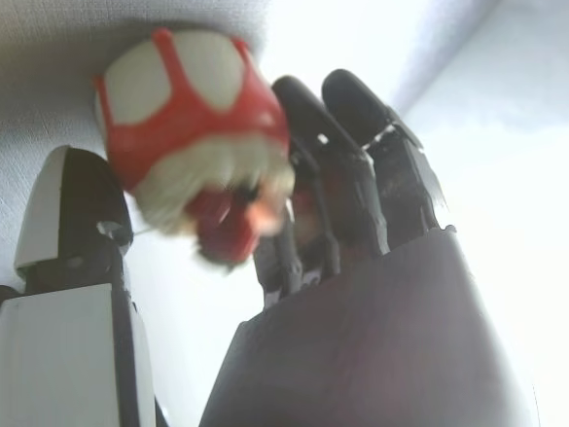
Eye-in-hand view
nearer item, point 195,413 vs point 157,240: point 195,413
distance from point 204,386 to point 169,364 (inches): 0.9
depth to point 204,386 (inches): 6.9
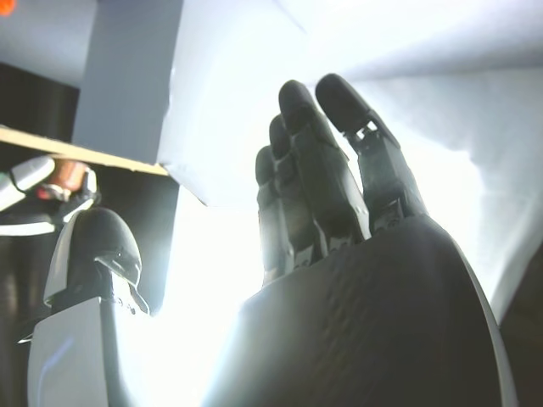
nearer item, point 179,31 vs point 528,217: point 179,31
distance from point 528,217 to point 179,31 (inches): 13.0
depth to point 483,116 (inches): 11.5
